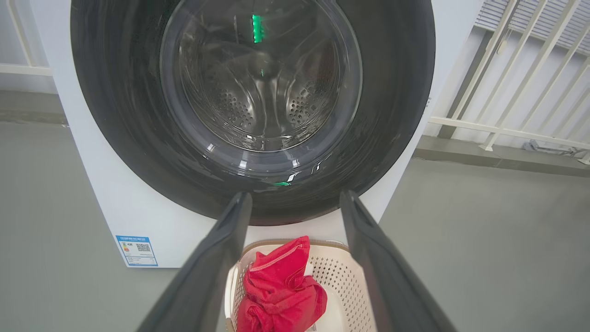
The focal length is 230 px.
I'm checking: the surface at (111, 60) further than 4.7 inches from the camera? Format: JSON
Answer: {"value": true}
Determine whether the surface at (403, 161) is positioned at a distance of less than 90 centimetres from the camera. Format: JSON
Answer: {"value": true}
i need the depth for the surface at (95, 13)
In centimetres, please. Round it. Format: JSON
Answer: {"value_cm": 25}
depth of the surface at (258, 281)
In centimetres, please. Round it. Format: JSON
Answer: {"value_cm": 44}
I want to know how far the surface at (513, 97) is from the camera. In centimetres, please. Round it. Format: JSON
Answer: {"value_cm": 115}
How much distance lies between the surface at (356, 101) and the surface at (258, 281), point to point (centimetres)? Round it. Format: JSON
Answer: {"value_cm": 39}
